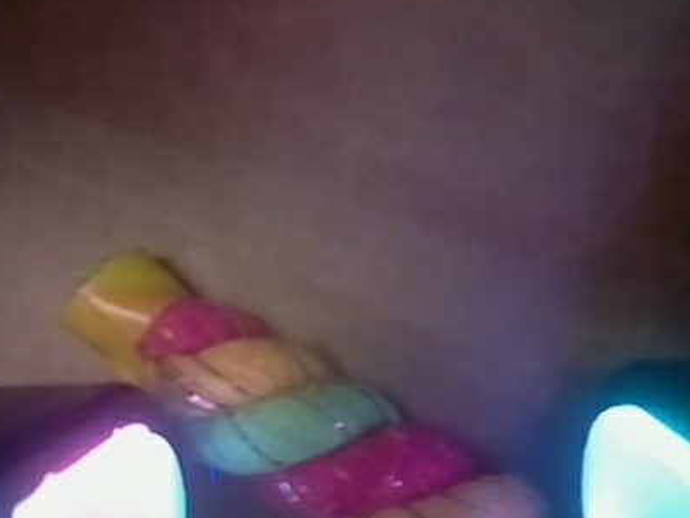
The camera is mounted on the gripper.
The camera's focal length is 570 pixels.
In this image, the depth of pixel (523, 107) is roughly 91 mm.
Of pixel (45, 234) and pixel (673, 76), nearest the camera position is pixel (673, 76).
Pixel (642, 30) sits 85 mm from the camera.
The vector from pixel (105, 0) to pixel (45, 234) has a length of 47 mm.
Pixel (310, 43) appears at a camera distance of 94 mm.
